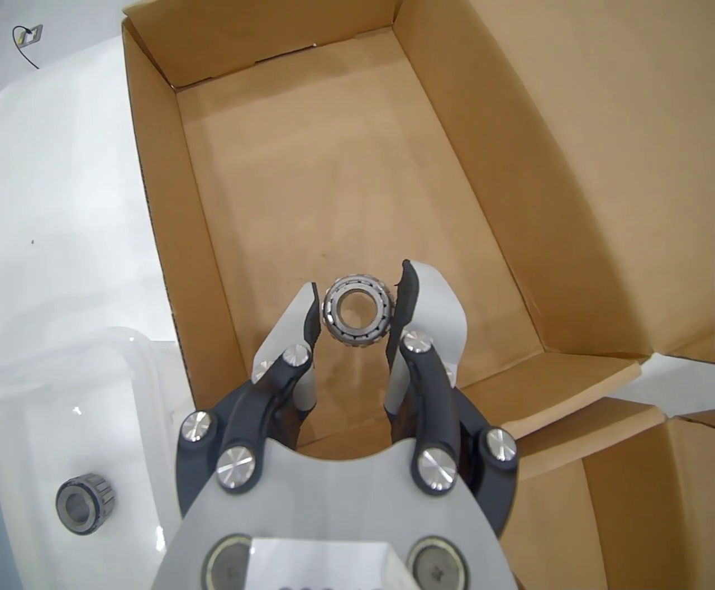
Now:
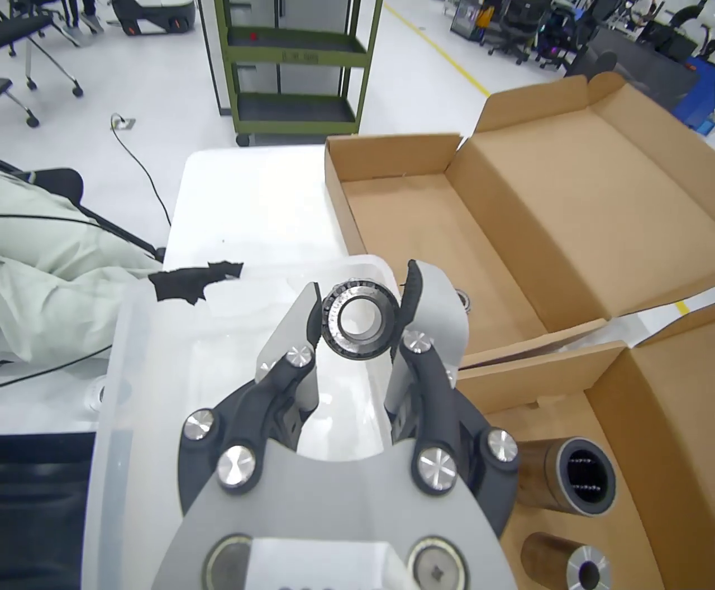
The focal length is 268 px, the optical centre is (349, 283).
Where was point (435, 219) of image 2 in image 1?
[366, 134]
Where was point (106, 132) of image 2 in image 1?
[17, 54]
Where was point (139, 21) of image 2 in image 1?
out of view
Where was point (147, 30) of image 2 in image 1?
out of view
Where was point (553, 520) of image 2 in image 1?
out of view
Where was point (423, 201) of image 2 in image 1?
[347, 99]
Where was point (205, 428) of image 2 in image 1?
on the gripper
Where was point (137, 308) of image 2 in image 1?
out of view
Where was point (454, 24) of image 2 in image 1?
out of view
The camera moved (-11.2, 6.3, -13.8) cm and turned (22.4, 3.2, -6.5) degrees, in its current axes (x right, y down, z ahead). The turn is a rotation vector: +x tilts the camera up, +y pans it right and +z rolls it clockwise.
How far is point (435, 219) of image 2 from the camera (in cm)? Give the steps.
In image 1: (366, 134)
Lens distortion: small
With the camera's turn undone = (366, 134) rotated by (-22.4, -3.2, 6.5) degrees = (359, 253)
Shift in x = 359 - 435 = -76 px
Pixels from centre = 359 - 349 = 10 px
Depth = (focal length · move right - pixels from centre · move ahead) / shift = (268 · (-11.2) - 10 · (-13.8)) / (-76) = (-3001.6 - (-138)) / (-76) = -2863.6 / (-76) = 37.7 cm
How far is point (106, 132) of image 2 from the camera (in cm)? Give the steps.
In image 1: (17, 54)
Lens distortion: too large to triangulate
Estimated depth ≈ 131.4 cm
